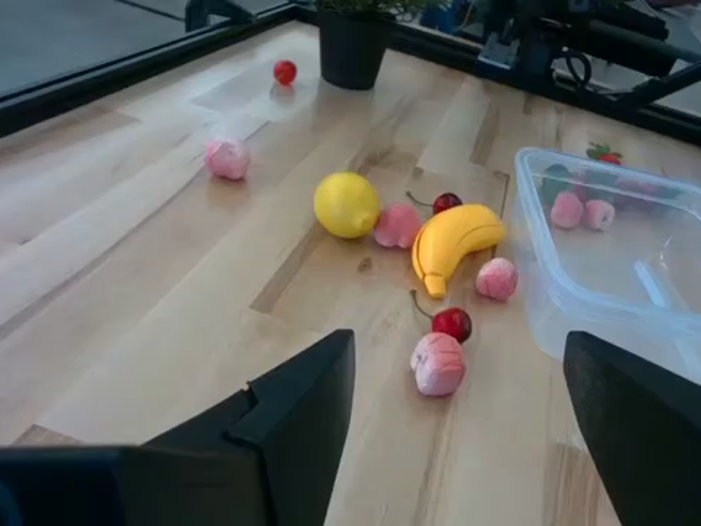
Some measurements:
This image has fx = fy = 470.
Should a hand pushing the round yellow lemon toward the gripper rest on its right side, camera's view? no
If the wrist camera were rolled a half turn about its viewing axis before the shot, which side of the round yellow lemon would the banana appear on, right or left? left
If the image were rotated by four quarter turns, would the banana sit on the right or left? right
